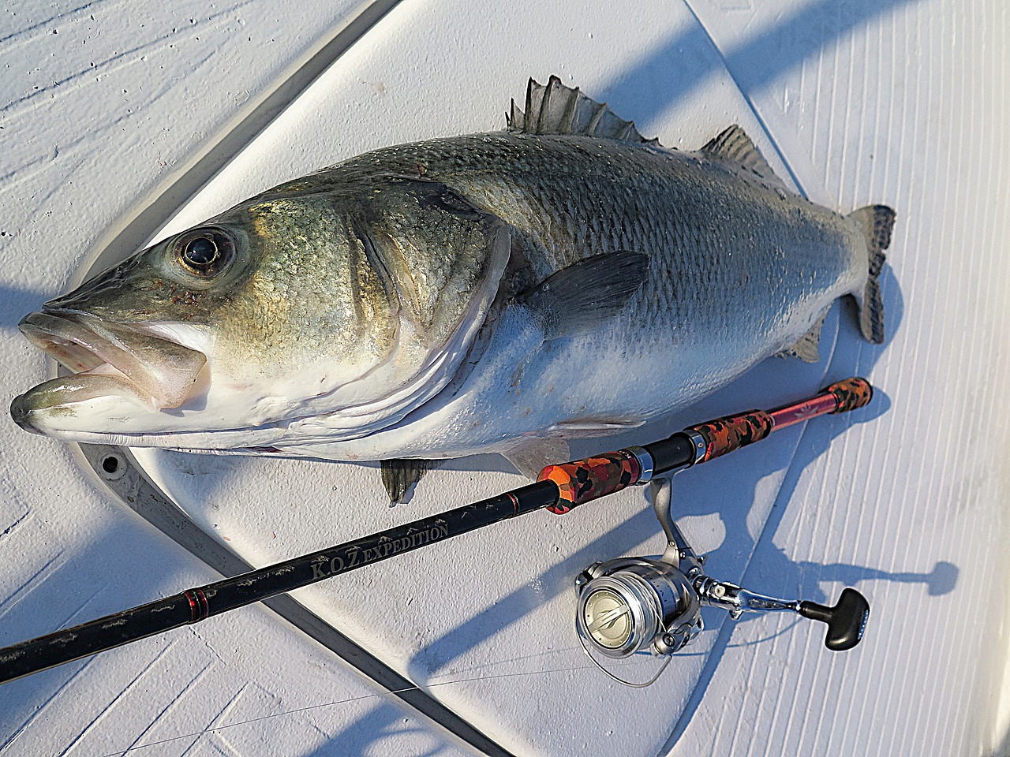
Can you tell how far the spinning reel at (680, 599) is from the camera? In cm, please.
Depth: 55.4 centimetres.
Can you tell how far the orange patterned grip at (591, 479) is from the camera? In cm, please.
Depth: 50.1 centimetres.
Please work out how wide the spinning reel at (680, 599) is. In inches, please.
Best guess: 5.2 inches.
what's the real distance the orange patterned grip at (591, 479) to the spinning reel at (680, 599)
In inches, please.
Close to 4.2 inches.
